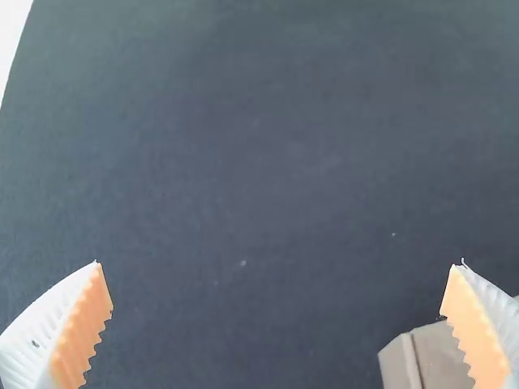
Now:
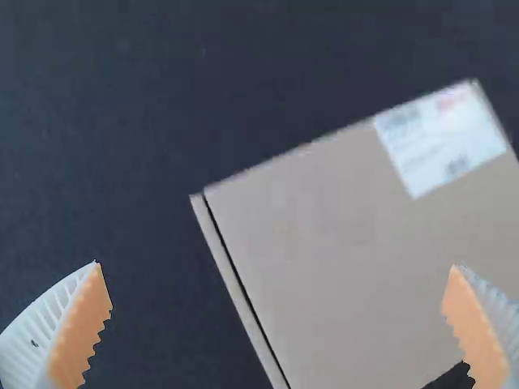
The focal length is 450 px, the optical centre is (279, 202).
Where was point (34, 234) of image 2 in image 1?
[209, 314]
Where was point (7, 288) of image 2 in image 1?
[167, 356]
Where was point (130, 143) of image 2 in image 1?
[319, 254]
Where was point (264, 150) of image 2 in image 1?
[433, 284]
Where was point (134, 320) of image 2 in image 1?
out of view
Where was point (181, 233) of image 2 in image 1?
[354, 343]
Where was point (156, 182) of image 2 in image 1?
[340, 295]
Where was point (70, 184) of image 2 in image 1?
[255, 278]
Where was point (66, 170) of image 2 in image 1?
[253, 264]
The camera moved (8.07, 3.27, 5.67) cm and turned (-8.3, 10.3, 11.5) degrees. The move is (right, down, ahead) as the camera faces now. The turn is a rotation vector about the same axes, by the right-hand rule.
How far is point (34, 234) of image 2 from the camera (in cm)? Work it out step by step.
Match in image 1: (209, 314)
Lens distortion: too large to triangulate
Depth ~ 29.3 cm
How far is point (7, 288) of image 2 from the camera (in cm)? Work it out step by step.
Match in image 1: (167, 356)
Lens distortion: too large to triangulate
Depth ~ 27.9 cm
